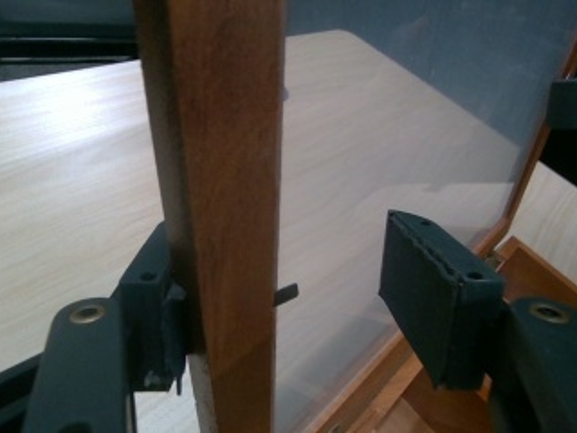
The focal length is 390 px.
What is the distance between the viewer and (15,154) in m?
0.26

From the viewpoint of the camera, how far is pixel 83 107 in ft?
1.01

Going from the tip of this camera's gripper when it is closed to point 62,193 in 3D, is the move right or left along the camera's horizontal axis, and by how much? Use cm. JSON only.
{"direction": "left", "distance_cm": 15.2}

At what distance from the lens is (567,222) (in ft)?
1.41

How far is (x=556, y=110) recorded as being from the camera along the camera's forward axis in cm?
20.4

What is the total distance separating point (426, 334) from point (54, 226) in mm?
234

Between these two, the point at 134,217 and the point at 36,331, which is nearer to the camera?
the point at 36,331

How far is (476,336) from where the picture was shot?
0.07 metres

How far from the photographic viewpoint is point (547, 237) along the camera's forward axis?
400 millimetres

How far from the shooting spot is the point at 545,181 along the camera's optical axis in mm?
475

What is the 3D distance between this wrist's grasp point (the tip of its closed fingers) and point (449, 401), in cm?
15.9

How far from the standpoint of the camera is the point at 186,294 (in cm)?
6.9

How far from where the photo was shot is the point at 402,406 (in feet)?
0.76

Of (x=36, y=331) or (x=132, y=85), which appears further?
(x=132, y=85)

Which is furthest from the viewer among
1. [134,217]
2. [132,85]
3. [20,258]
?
[132,85]

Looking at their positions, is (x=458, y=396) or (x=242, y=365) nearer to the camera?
(x=242, y=365)

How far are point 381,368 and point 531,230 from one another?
0.29 meters

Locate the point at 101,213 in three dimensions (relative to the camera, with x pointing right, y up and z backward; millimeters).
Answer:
(-124, 2, -250)

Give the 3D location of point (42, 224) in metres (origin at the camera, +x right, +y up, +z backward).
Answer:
(-0.153, -0.005, -0.231)

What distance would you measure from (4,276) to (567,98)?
0.30 metres

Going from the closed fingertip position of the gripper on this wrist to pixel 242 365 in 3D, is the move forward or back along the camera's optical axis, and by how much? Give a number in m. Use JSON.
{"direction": "back", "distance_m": 0.036}

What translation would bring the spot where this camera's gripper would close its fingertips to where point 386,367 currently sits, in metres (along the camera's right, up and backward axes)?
(0.046, -0.064, -0.075)

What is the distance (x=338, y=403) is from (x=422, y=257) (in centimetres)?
11.8

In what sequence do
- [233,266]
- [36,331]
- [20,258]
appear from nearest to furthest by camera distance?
[233,266] < [36,331] < [20,258]

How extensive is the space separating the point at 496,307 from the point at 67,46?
95.4 centimetres

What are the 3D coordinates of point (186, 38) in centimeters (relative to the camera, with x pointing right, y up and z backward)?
(-1.2, 2.1, -4.4)

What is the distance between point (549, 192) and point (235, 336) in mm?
493
